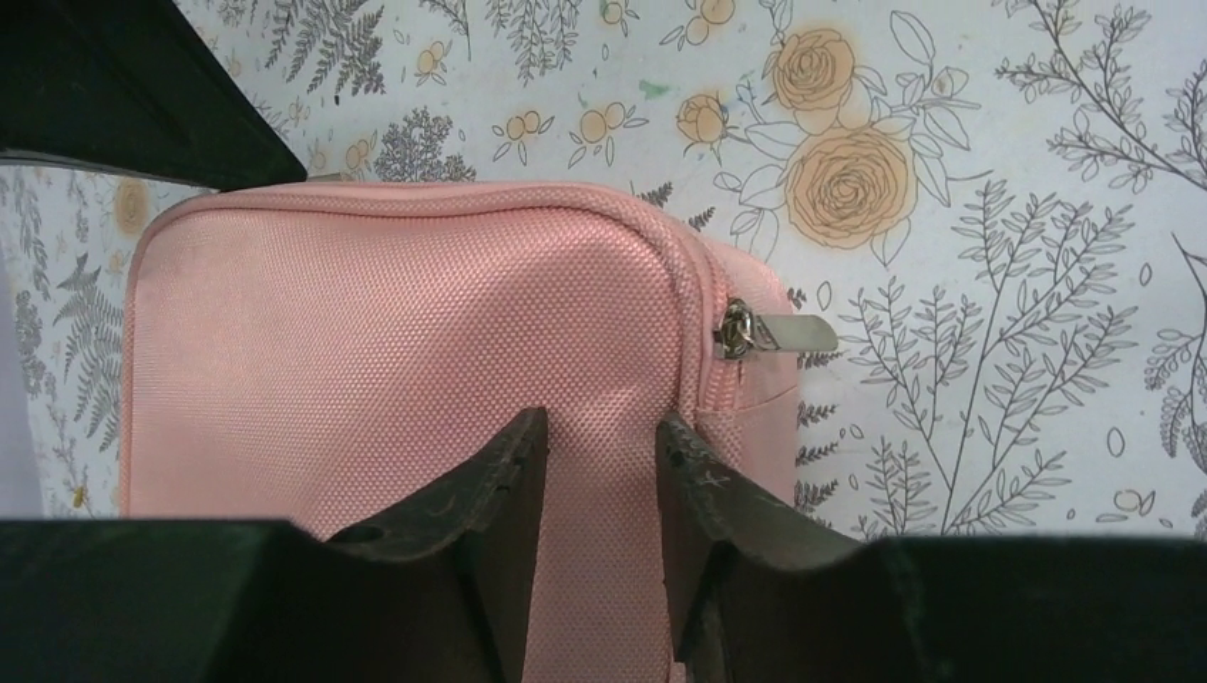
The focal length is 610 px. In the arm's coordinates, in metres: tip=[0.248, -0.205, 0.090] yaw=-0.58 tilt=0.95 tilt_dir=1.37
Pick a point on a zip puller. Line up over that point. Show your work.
Zip puller: pixel (756, 333)
Going straight down, the gripper lands at: (597, 424)
Gap right in the picture ~ 0.036 m
Gap up in the picture ~ 0.022 m
Picture right, in the arm's axes = (cos(yaw), sin(yaw)) = (cos(-0.58), sin(-0.58)) = (0.836, -0.548)
Picture up, in the arm's axes = (-sin(yaw), cos(yaw)) = (0.548, 0.836)
Move = gap right * picture right + gap up * picture up = 0.036 * (0.836, -0.548) + 0.022 * (0.548, 0.836) = (0.042, -0.001) m
Target = tip + move = (0.248, -0.205) + (0.042, -0.001) = (0.290, -0.206) m
Length of the move = sqrt(0.042**2 + (-0.001)**2) = 0.042 m
Lined up to begin with (within 0.02 m)? 0.042 >= 0.02, so no
